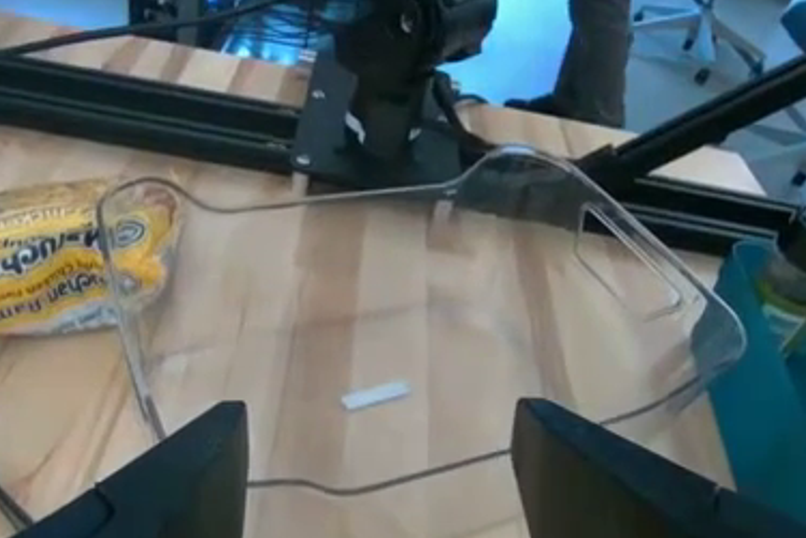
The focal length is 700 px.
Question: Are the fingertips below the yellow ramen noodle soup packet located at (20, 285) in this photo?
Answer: Yes.

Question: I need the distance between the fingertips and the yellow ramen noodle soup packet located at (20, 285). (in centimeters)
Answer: Estimated at 28.6 centimeters.

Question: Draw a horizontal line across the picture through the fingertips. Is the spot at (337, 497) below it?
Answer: Yes.

